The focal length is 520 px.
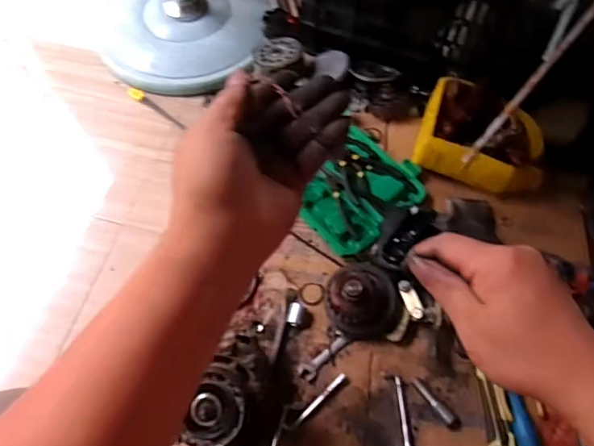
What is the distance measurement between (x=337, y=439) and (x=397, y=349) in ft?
0.512

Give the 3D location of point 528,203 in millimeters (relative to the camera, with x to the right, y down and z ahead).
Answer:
(411, -35, 902)

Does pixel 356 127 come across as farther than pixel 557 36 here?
Yes

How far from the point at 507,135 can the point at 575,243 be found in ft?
0.779

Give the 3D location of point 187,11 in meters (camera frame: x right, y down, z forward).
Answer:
(-0.236, -0.460, 1.117)

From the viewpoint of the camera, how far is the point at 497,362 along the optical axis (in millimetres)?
299

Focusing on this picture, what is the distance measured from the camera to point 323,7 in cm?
100.1

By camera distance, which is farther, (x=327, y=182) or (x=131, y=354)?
(x=327, y=182)

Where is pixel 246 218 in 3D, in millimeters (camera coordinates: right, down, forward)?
(-29, -3, 306)

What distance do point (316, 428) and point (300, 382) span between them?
0.068 meters

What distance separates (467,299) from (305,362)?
544 millimetres

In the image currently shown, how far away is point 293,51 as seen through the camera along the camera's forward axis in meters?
1.037

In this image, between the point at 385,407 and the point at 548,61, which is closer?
the point at 548,61

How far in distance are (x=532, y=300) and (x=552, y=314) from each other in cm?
1.2

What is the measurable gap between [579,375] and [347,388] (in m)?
0.567

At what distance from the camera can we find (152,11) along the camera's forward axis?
3.795 feet

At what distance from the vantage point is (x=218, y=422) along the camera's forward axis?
24.99 inches

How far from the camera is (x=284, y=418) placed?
2.597ft

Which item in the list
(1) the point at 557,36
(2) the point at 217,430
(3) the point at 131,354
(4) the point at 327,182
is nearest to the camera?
(3) the point at 131,354

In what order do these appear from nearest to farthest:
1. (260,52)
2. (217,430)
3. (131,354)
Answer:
(131,354) < (217,430) < (260,52)

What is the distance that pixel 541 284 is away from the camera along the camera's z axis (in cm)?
29.6

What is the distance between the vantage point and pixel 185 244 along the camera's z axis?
0.291 metres

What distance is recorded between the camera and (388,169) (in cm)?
95.1
